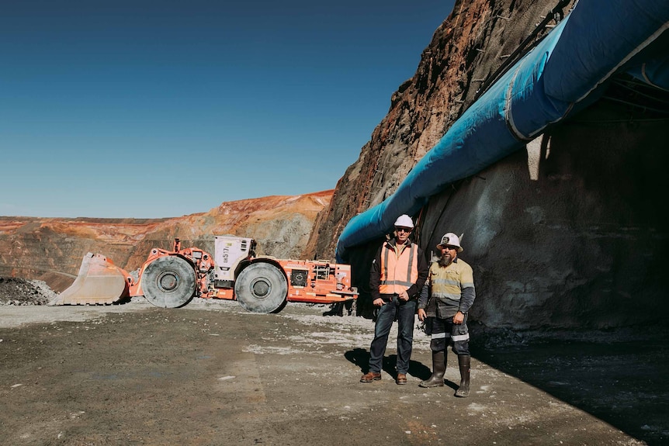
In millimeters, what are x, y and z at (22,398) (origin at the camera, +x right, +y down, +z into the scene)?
(-2939, 1654, 4480)

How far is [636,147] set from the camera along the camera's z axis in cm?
743

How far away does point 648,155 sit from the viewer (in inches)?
293

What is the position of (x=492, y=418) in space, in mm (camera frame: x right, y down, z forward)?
(1361, 1686, 4094)

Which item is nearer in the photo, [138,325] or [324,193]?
[138,325]

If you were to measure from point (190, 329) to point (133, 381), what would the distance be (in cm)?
382

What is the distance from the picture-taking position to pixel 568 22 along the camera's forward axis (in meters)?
5.27

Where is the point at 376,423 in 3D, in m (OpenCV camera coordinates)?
(0.34, 1.66, 3.93)

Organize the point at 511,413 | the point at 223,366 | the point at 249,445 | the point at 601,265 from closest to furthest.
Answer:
the point at 249,445
the point at 511,413
the point at 223,366
the point at 601,265

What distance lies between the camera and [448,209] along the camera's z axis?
9.09 m

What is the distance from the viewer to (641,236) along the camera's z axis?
7.38 metres

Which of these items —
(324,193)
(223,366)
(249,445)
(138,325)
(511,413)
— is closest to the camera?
(249,445)

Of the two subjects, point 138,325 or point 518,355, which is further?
point 138,325

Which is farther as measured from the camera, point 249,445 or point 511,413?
point 511,413

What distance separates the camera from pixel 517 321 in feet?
24.2

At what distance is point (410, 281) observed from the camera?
544 cm

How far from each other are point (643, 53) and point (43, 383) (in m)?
7.09

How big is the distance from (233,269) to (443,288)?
7772mm

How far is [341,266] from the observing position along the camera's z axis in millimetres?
12195

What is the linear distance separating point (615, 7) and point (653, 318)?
5.13 m

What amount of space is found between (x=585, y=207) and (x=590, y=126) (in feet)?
4.15

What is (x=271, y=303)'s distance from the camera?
11852 millimetres

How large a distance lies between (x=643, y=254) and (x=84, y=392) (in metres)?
7.81
